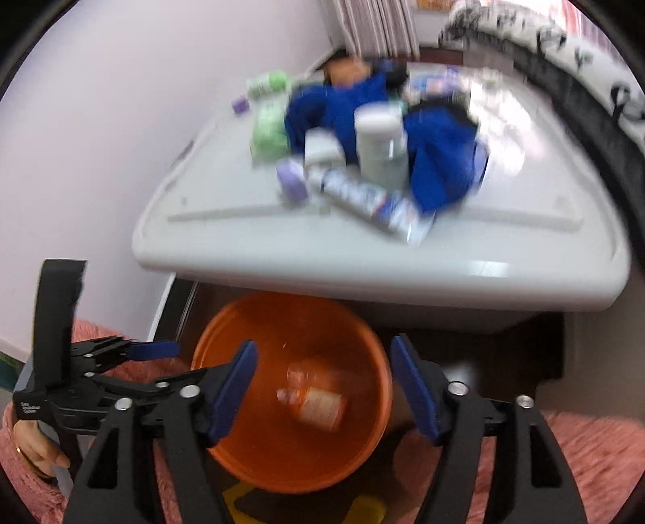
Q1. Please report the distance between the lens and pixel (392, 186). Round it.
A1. 18 cm

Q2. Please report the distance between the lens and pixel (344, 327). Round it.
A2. 26 cm

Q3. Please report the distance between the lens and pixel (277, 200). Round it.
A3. 22 cm

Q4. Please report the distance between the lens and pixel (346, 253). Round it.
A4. 18 cm

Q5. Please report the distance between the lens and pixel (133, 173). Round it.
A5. 43 cm

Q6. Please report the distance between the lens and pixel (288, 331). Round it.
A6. 36 cm

